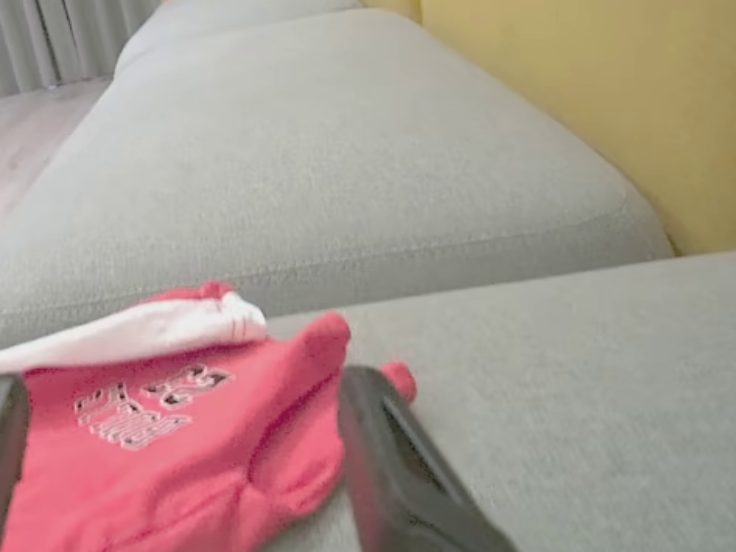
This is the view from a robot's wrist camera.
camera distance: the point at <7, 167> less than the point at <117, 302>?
no
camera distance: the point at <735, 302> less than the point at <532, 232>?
yes
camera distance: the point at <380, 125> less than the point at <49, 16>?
yes
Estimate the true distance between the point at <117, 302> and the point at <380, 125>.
12.4 inches
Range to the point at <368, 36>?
46.7 inches
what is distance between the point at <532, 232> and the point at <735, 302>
7.9 inches
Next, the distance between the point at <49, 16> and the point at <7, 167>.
54.2 inches
